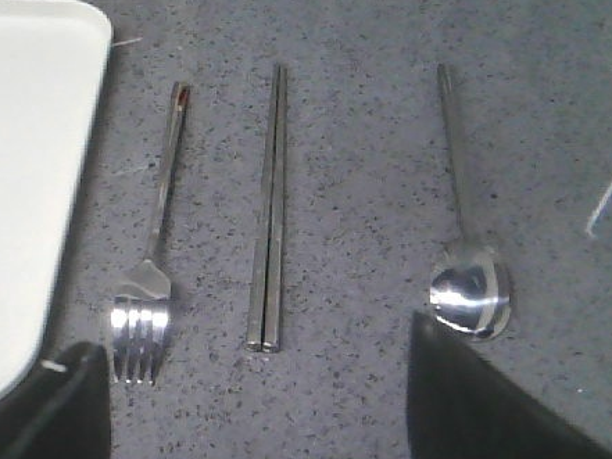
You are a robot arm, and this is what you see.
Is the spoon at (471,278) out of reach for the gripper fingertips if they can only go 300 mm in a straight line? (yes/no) no
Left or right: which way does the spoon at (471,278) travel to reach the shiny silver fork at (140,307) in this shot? left
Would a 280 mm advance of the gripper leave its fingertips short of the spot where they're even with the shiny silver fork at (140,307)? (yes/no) no
